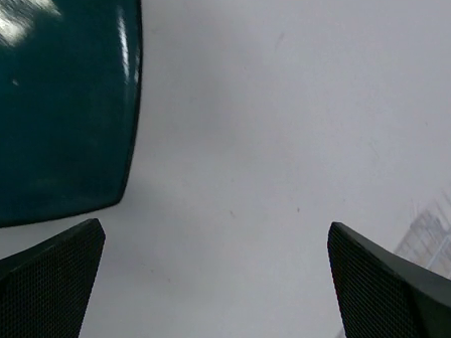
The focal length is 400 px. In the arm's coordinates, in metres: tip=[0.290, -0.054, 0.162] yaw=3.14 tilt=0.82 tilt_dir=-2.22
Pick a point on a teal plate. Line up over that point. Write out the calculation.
Teal plate: pixel (10, 88)
Going straight down, the gripper lands at: (110, 161)
Offset right in the picture ≈ -0.054 m
Offset up in the picture ≈ 0.049 m
Picture right, in the arm's axes = (cos(yaw), sin(yaw)) = (cos(3.14), sin(3.14)) = (-1.000, 0.002)
Picture up, in the arm's axes = (-sin(yaw), cos(yaw)) = (-0.002, -1.000)
Move = offset right × picture right + offset up × picture up = -0.054 × (-1.000, 0.002) + 0.049 × (-0.002, -1.000) = (0.054, -0.049) m
Goal = tip + move = (0.290, -0.054) + (0.054, -0.049) = (0.344, -0.103) m
Distance to move = √(0.054² + (-0.049)²) = 0.073 m
Lined up before moving (within 0.02 m)? 0.073 ≥ 0.02, so no
